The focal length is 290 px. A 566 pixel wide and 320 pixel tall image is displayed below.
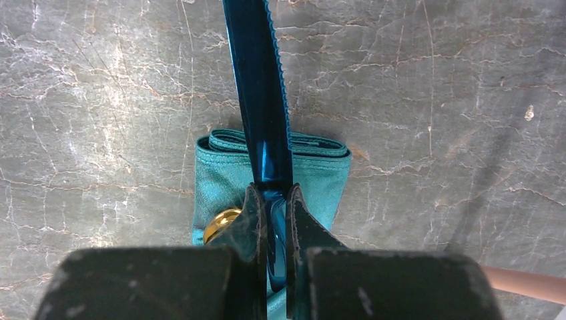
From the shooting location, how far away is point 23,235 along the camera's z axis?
7.38 inches

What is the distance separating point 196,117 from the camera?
172mm

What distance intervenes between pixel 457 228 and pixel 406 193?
58 mm

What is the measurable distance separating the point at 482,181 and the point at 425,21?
0.406ft

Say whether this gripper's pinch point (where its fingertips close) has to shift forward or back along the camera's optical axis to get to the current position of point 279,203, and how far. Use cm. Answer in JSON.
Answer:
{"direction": "back", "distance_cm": 2.9}

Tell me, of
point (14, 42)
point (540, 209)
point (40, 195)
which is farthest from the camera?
point (540, 209)

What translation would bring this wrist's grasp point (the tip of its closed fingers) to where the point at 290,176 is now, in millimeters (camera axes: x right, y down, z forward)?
(6, -10, -16)

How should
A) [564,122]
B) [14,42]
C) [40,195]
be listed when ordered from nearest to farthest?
[14,42] < [40,195] < [564,122]

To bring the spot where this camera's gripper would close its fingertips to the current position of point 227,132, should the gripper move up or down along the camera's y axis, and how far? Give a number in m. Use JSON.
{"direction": "up", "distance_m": 0.034}

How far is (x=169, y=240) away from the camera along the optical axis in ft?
0.656

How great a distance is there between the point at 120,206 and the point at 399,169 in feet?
0.618

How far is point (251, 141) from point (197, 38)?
0.078 m

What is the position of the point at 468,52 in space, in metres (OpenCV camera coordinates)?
(0.115, -0.067, 0.176)

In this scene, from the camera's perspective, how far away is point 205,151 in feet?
0.506

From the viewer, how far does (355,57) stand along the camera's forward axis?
17.0 cm

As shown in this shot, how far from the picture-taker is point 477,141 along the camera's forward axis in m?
0.198

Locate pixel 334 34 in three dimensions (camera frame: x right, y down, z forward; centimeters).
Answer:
(3.0, -7.2, 16.4)

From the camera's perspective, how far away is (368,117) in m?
0.184

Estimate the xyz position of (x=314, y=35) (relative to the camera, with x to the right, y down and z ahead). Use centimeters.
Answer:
(1.8, -7.1, 16.3)

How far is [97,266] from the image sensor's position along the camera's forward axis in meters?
0.033

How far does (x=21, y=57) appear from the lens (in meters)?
0.152

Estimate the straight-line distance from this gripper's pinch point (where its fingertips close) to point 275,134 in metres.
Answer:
0.041

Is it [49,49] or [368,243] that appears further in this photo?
[368,243]

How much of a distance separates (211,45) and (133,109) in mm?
59

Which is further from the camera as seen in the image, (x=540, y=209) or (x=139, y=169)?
(x=540, y=209)

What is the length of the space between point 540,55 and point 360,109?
0.391ft

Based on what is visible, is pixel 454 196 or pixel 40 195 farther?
pixel 454 196
